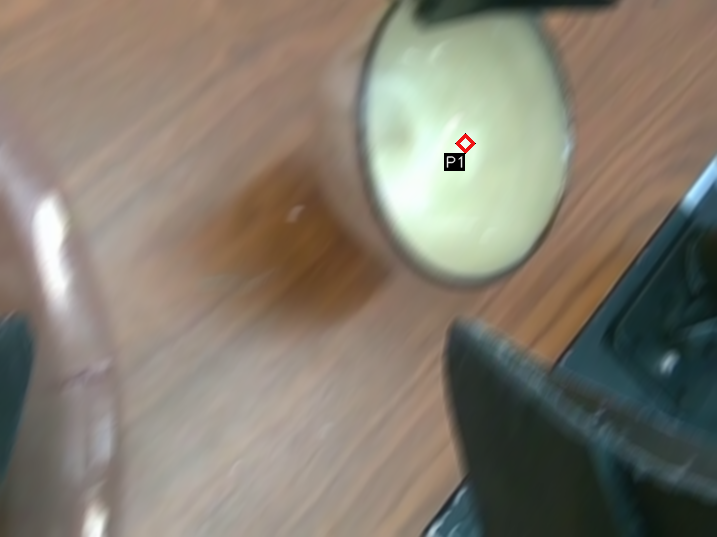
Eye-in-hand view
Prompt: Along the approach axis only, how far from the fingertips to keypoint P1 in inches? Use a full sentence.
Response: To be level with keypoint P1, the gripper must still advance 7.0 inches.

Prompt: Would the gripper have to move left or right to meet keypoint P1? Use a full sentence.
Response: Relative to the gripper, keypoint P1 is on the right.

